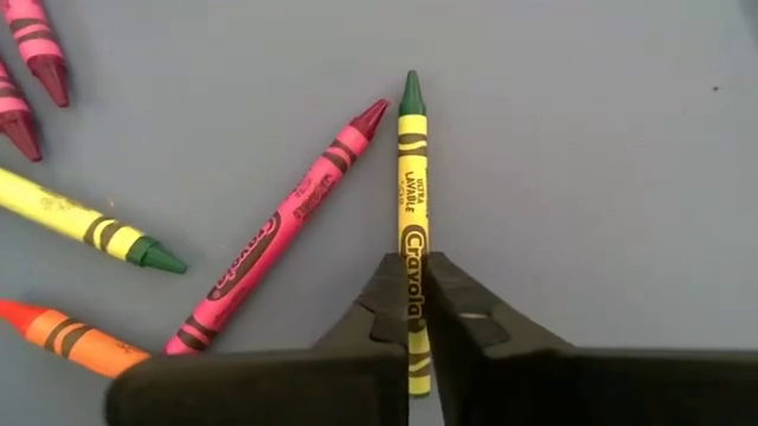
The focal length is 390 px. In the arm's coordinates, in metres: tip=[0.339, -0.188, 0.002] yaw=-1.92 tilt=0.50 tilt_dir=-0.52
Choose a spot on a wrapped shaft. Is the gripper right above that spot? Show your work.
Wrapped shaft: at (412, 256)
Spot straight below the gripper: (412, 277)
Gap right in the image ≈ -0.001 m
Gap up in the image ≈ 0.007 m
Image right, in the arm's axes = (cos(yaw), sin(yaw)) = (cos(-1.92), sin(-1.92)) = (-0.342, -0.940)
Image up, in the arm's axes = (-sin(yaw), cos(yaw)) = (0.940, -0.342)
Move = gap right × image right + gap up × image up = -0.001 × (-0.342, -0.940) + 0.007 × (0.940, -0.342) = (0.007, -0.001) m
Goal = tip + move = (0.339, -0.188) + (0.007, -0.001) = (0.346, -0.189) m
Length of the move = √(0.007² + (-0.001)²) = 0.007 m
Lined up (within 0.02 m)? 0.007 < 0.02, so yes
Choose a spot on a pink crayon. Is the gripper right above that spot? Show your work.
Pink crayon: at (278, 237)
Spot straight below the gripper: (412, 277)
Gap right in the image ≈ -0.037 m
Gap up in the image ≈ 0.012 m
Image right, in the arm's axes = (cos(yaw), sin(yaw)) = (cos(-1.92), sin(-1.92)) = (-0.342, -0.940)
Image up, in the arm's axes = (-sin(yaw), cos(yaw)) = (0.940, -0.342)
Move = gap right × image right + gap up × image up = -0.037 × (-0.342, -0.940) + 0.012 × (0.940, -0.342) = (0.024, 0.031) m
Goal = tip + move = (0.339, -0.188) + (0.024, 0.031) = (0.363, -0.157) m
Length of the move = √(0.024² + 0.031²) = 0.039 m
Lined up (within 0.02 m)? 0.039 ≥ 0.02, so no
